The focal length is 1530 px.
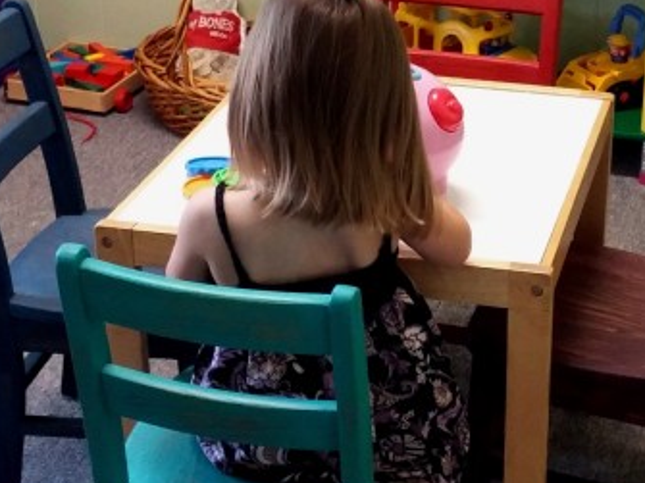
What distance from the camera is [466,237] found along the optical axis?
5.68 feet

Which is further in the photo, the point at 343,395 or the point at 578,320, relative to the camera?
the point at 578,320

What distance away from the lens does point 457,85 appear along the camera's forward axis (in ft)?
7.30

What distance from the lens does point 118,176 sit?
3.35m

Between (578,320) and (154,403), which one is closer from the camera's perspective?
(154,403)

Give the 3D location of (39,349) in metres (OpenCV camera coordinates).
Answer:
(-0.40, 0.15, 2.19)

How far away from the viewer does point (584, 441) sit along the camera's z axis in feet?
7.86

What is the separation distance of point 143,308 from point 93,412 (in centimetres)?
19

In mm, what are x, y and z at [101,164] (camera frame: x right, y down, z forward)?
(-484, -170, 3406)

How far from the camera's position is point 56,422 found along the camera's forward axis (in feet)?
7.37

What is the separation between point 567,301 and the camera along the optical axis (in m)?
2.09

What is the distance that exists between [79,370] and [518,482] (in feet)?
1.96

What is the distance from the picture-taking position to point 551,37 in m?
2.42

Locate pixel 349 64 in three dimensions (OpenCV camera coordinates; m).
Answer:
(0.03, -0.18, 1.57)

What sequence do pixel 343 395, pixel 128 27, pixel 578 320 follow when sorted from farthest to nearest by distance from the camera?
pixel 128 27, pixel 578 320, pixel 343 395

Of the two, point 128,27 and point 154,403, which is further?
point 128,27

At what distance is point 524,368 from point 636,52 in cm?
174

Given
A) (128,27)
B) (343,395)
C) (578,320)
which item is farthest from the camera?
(128,27)

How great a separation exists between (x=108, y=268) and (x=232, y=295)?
14 cm

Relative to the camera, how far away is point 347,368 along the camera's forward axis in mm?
1493

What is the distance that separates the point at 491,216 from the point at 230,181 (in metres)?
0.34

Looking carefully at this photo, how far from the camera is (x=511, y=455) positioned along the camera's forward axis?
188cm

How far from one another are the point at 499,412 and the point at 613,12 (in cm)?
169
